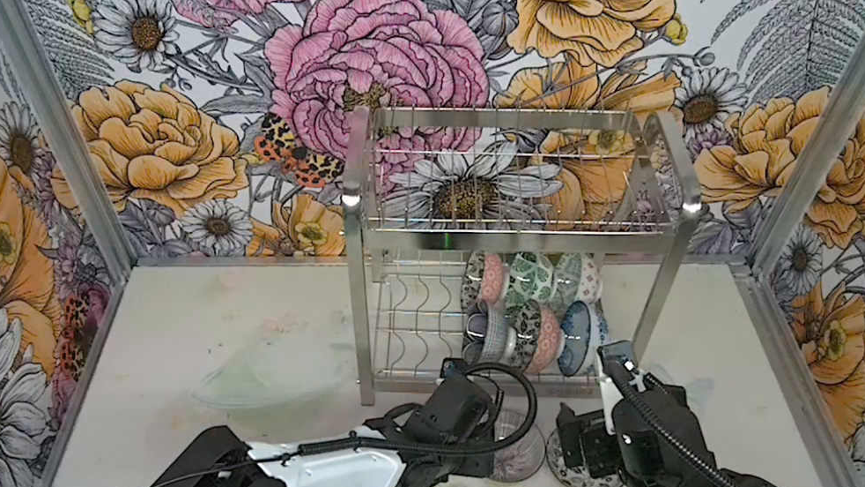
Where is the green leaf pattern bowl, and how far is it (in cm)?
(528, 272), 112.8 cm
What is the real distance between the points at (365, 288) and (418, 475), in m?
0.267
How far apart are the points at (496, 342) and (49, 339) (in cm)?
67.9
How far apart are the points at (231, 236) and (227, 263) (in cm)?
6.4
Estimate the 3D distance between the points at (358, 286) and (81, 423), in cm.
50.6
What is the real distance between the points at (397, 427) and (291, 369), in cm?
41.4
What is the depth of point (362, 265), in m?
0.819
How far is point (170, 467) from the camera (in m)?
0.516
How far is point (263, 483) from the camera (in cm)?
49.8
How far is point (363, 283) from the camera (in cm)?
83.9
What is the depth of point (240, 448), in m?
0.530
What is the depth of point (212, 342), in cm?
110.8
